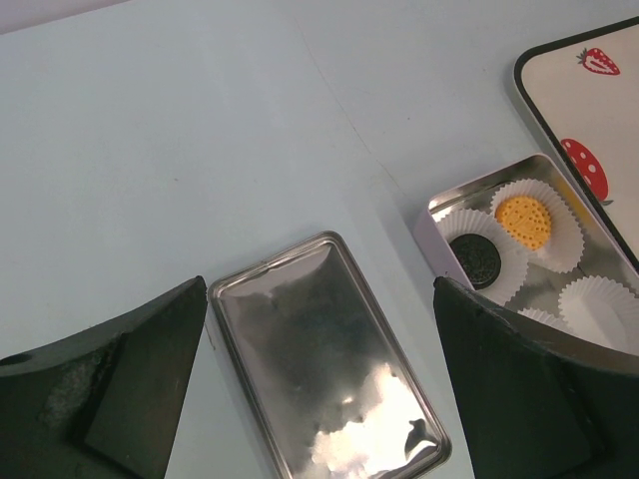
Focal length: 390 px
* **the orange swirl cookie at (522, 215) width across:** 5 cm
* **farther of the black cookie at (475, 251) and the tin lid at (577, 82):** The tin lid
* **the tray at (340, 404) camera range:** 29 cm
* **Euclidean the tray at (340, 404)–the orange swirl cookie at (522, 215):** 21 cm
